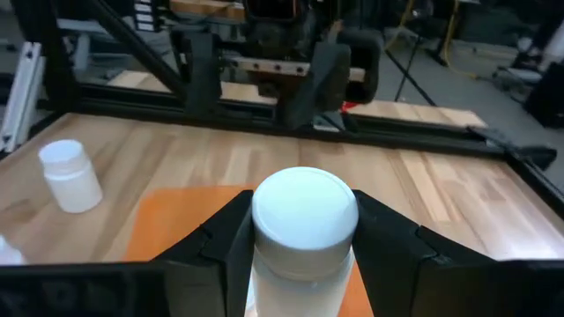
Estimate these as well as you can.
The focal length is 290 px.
**To find the white cap at (x=304, y=201) in the image after spotting the bottle at (x=69, y=174), should I look left or right?**
right

**Would the claim 'the bottle at (x=69, y=174) sits to the left of the white cap at (x=304, y=201) from the camera's view' be accurate?**
yes

